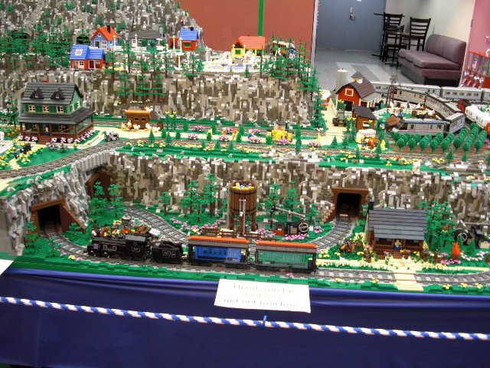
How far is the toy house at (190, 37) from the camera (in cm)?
295.9
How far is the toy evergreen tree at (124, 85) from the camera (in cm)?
260.2
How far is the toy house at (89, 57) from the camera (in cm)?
254.0
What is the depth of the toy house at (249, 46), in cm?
302.0
